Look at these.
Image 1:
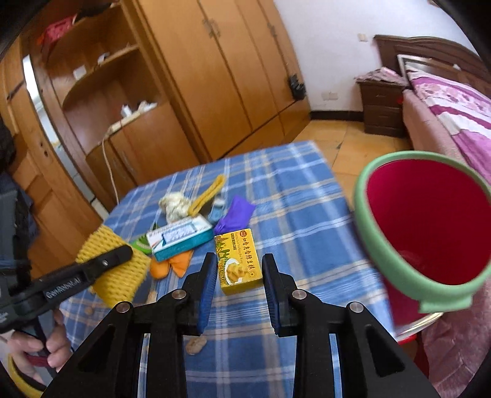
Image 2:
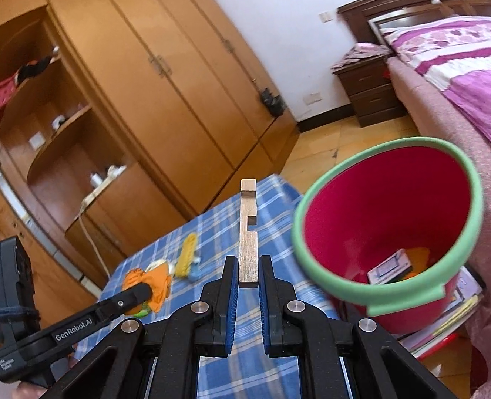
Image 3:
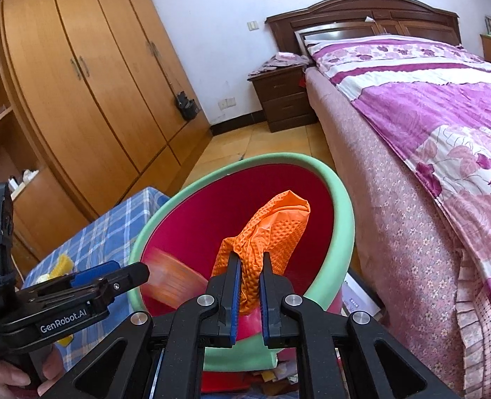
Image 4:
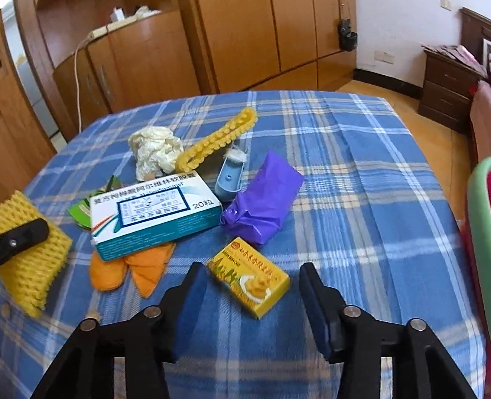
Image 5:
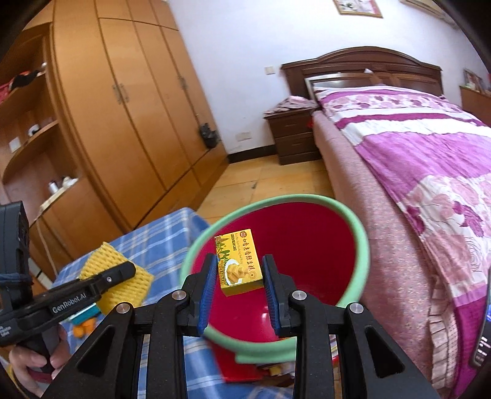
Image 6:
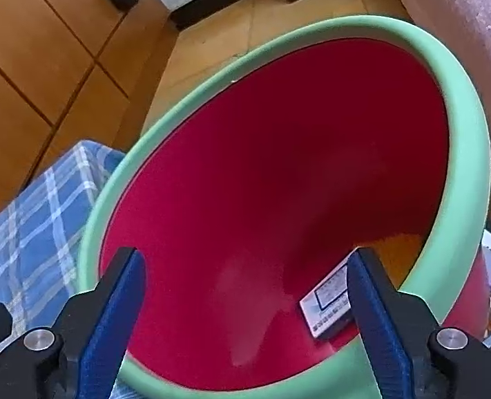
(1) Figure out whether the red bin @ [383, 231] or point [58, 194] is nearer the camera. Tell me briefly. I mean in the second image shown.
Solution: Going with the red bin @ [383, 231].
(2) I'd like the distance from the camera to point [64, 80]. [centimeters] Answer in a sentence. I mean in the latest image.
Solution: I'd estimate 129.3 centimeters.
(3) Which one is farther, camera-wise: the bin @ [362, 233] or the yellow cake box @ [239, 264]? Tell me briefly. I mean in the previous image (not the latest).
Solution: Farther: the bin
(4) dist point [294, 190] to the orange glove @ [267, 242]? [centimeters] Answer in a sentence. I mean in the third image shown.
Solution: It's about 15.3 centimeters.
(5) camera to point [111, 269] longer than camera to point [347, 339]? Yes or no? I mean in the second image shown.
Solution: yes
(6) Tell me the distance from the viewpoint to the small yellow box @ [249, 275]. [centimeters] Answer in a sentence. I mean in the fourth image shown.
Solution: It's about 11.5 centimeters away.
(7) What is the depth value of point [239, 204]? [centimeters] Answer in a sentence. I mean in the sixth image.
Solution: I'd estimate 35.8 centimeters.
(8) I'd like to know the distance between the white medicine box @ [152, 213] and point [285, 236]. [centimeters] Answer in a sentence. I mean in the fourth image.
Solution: That's roughly 8.7 centimeters.
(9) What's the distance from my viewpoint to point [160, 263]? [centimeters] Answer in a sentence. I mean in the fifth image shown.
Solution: I'd estimate 32.3 centimeters.
